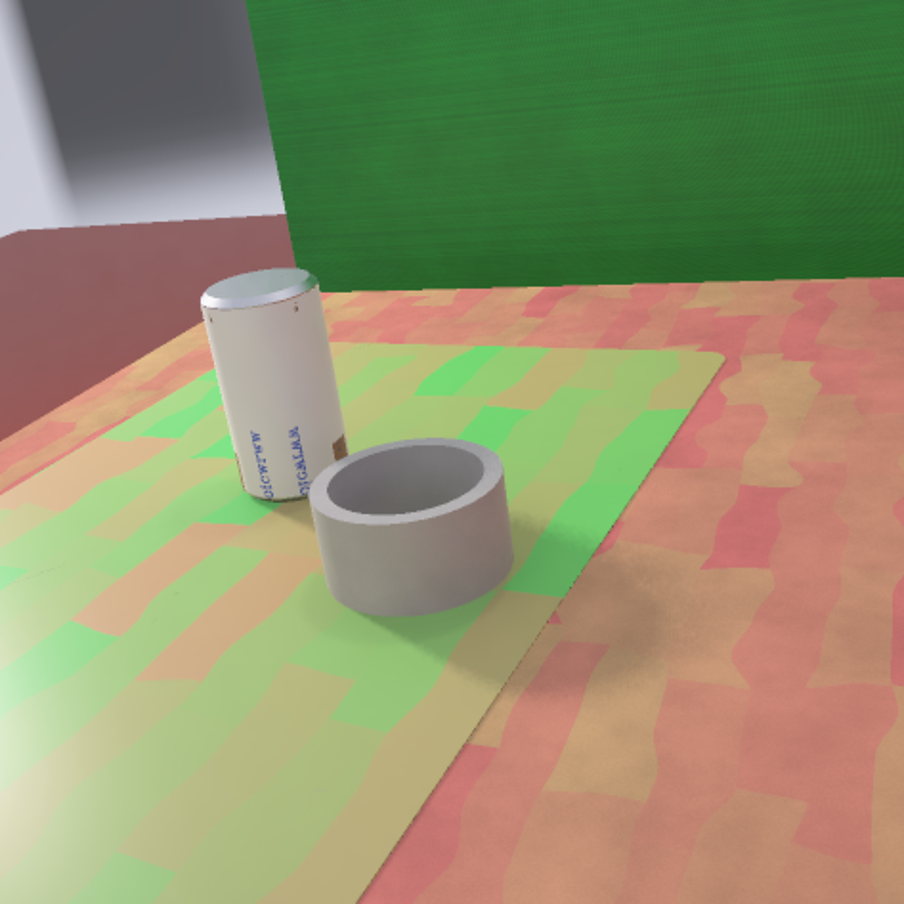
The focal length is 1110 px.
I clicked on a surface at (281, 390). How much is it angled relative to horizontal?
Around 90°.
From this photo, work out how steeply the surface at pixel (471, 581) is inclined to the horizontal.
Around 90°.
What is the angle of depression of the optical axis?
Around 24°.
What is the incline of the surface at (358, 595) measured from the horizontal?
Around 90°.
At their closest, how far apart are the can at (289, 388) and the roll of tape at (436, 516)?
Around 62 millimeters.
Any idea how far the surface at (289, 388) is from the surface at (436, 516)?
Around 156 millimeters.
